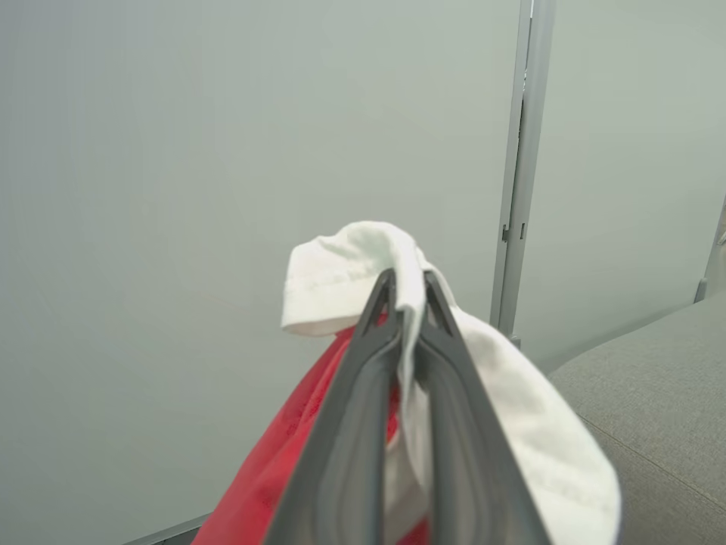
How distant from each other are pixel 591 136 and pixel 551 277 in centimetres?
32.0

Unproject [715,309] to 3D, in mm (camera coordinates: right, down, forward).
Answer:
(705, 75, 662)

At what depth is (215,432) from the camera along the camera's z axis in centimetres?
57.4

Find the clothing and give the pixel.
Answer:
[516,409]

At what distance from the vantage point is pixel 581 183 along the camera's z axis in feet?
2.540

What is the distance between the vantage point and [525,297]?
2.640ft

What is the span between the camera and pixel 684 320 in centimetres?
63.1

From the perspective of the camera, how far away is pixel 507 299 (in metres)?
0.781

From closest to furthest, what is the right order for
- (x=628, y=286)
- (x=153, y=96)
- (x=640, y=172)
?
1. (x=153, y=96)
2. (x=640, y=172)
3. (x=628, y=286)

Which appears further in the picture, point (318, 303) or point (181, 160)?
point (181, 160)

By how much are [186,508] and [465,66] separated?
2.707ft

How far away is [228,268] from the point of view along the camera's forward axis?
1.670ft

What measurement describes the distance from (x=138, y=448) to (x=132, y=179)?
1.198 feet

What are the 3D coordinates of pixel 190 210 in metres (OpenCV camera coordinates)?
(-0.210, -0.077, 0.467)

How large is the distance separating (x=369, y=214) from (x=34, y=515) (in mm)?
609

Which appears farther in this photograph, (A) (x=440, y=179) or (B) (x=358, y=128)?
(A) (x=440, y=179)

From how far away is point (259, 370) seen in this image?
0.574 metres

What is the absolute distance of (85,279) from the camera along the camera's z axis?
0.444 metres
